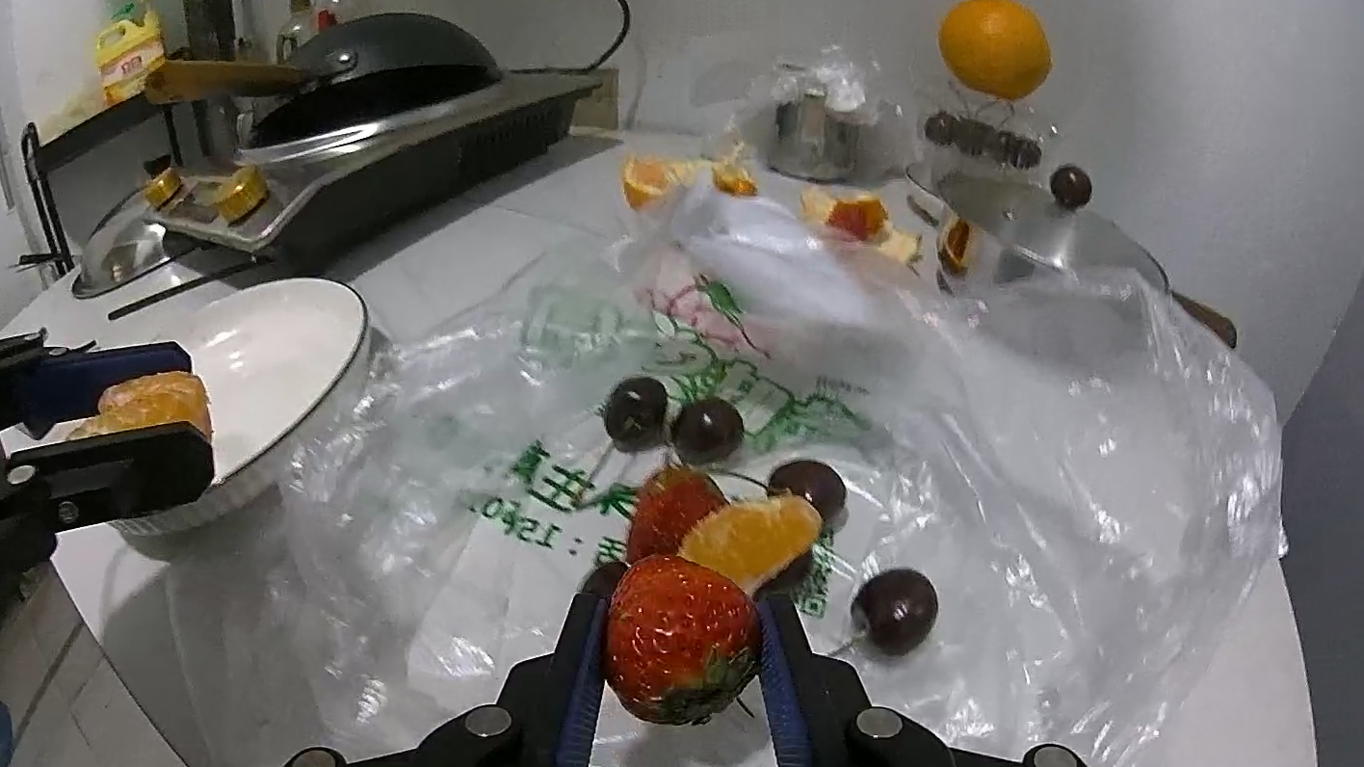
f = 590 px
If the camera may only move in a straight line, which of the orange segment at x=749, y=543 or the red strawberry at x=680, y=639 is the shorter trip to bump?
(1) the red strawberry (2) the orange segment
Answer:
(1)
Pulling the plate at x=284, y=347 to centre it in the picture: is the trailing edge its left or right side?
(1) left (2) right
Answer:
(1)
